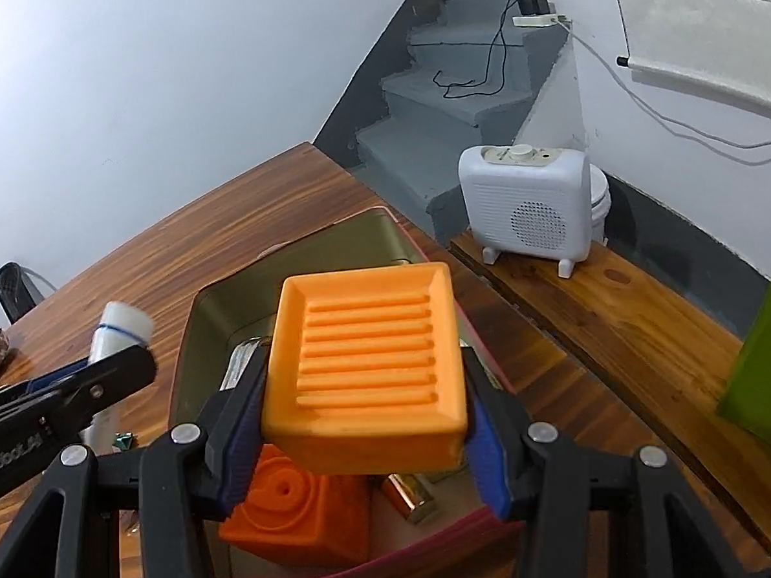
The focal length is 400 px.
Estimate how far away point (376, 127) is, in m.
1.904
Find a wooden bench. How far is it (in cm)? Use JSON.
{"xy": [630, 331], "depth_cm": 51.5}
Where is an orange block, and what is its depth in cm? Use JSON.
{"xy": [300, 518], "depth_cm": 13.7}
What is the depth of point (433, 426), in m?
0.087
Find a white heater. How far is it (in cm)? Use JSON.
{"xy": [526, 208], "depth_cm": 63.1}
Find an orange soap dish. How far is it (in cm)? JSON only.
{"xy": [368, 363], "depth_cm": 10.3}
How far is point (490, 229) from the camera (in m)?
0.718
